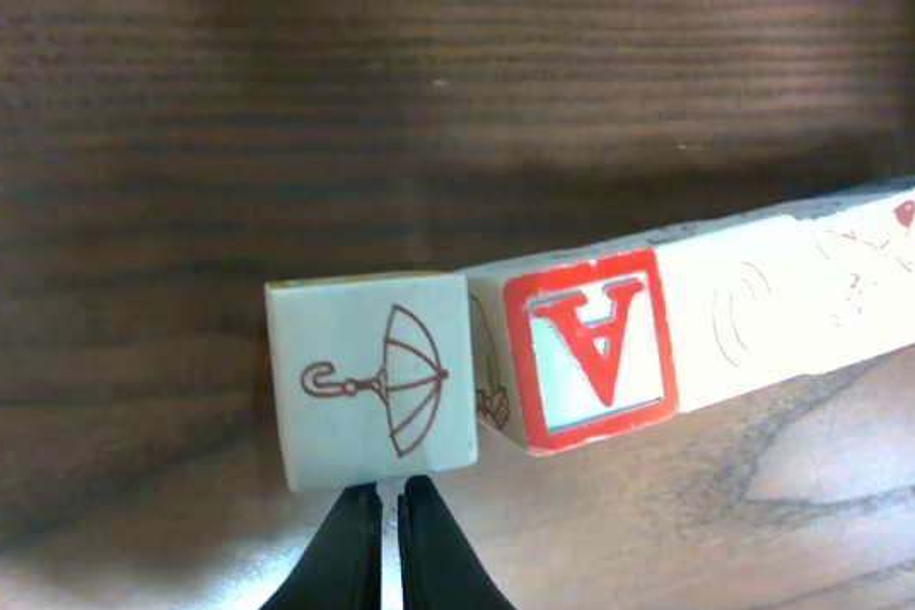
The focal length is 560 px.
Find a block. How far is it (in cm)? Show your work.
Position in the image: (369, 332)
Endpoints: (365, 277), (380, 478)
Size in pixels = sqrt((380 - 365)^2 + (478 - 277)^2) = 202 px
True size: about 3.0 cm
Depth = focal length * true size / size in pixels = 560 * 3.0 / 202 = 8.3 cm
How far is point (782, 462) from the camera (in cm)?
14.1
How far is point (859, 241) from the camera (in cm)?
10.5
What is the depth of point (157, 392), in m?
0.103
